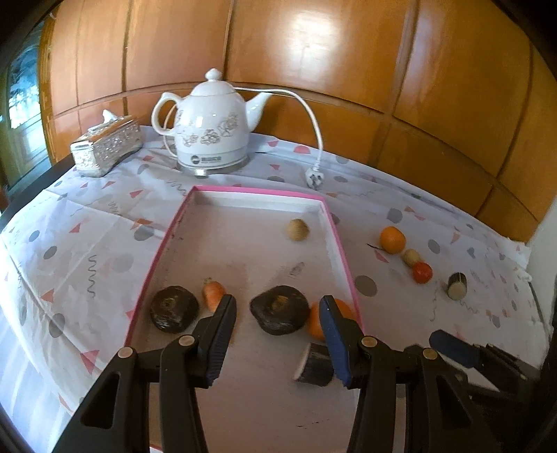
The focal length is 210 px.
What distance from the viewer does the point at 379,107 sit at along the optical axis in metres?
0.356

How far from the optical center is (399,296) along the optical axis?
0.225 metres

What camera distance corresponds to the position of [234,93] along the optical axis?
1.022 feet

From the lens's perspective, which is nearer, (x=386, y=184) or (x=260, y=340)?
(x=260, y=340)

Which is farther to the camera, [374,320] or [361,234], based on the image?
[361,234]

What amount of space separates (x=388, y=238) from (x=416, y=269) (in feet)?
0.201

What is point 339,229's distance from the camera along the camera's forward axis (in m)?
0.293

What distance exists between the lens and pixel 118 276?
191 millimetres

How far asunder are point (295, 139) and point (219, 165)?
20.3 centimetres

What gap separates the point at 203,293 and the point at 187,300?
31 mm

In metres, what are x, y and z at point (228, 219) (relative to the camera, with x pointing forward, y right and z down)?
(0.275, -0.063, -0.030)

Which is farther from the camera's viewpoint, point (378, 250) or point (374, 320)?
point (378, 250)

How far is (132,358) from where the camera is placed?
0.060 metres

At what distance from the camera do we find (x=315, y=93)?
37.8 cm

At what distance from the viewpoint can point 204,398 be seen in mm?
126

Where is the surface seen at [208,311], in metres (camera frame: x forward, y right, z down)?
(0.181, -0.062, 0.063)

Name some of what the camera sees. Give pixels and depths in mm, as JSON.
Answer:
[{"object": "dark cut cylinder", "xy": [313, 364], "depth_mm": 132}, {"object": "carrot", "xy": [213, 293], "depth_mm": 174}, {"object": "white electric kettle", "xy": [208, 128], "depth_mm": 306}, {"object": "pink-rimmed tray", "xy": [318, 255], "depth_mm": 250}, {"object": "small tan fruit", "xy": [298, 229], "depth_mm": 260}, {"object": "silver tissue box", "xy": [106, 146], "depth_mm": 325}]

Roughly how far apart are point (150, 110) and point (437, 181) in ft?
2.702
